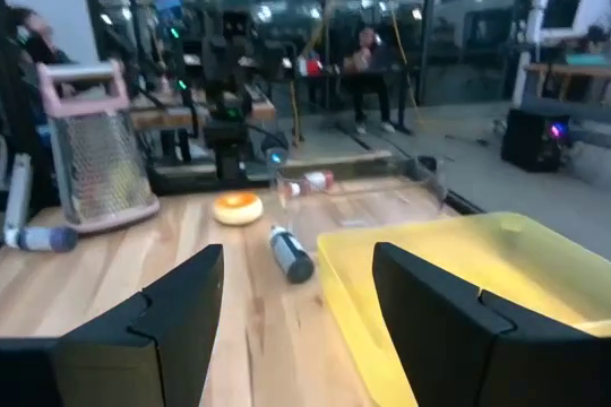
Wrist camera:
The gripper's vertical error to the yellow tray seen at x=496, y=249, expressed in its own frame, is 15.8 cm down.
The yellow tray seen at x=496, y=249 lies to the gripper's right.
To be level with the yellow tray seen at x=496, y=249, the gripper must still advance 30.6 cm.
